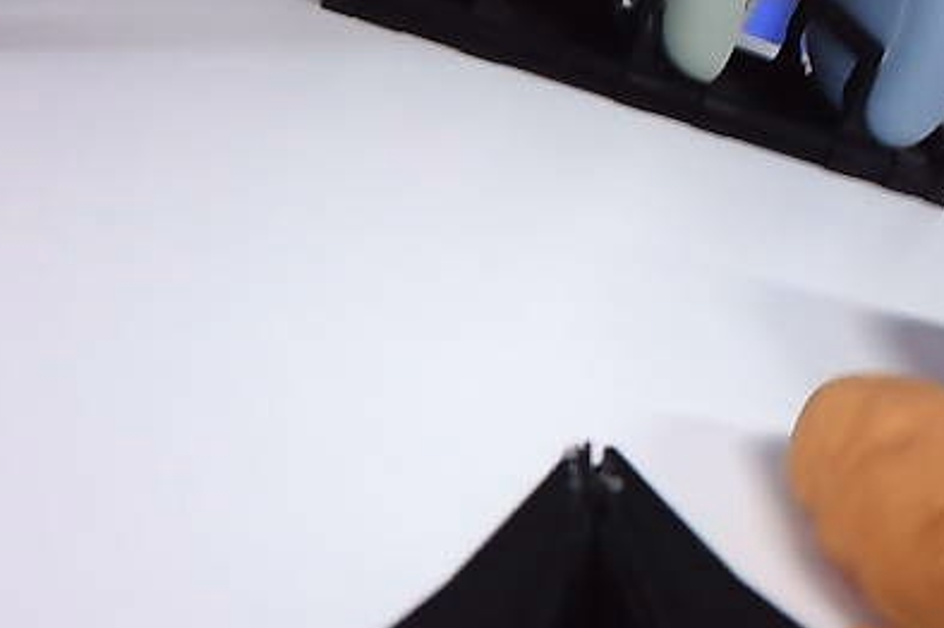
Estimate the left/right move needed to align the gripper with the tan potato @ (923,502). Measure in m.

Right: 0.090 metres

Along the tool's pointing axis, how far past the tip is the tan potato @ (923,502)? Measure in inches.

5.6 inches

